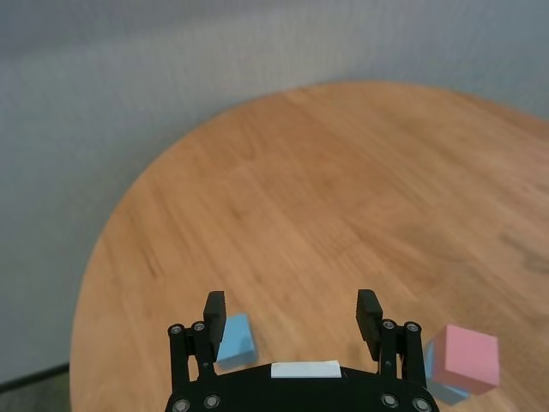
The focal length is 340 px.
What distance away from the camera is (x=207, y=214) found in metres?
0.37

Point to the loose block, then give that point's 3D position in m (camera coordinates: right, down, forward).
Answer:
(236, 339), at (-0.026, 0.099, 0.255)

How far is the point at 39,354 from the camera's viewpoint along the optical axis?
2.975ft

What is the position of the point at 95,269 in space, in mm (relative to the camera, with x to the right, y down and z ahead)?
(-177, 60, 339)

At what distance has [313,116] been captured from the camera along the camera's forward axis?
470 mm

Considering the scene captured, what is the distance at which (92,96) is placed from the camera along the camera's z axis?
17.30 inches

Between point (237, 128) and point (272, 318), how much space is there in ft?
0.90

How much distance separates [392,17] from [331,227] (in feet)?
1.11

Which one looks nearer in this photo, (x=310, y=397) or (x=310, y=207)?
(x=310, y=397)

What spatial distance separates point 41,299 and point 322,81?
733 millimetres

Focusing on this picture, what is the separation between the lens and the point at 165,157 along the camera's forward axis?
0.44 meters

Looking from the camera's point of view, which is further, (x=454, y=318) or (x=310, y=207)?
(x=310, y=207)

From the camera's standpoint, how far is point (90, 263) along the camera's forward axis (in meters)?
0.34

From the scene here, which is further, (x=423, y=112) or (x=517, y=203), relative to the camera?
(x=423, y=112)

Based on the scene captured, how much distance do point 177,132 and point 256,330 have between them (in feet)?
1.13

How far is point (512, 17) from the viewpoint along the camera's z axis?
21.05 inches

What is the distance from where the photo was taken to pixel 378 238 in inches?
13.31

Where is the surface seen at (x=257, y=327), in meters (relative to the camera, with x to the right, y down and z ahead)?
(-0.011, 0.102, 0.291)
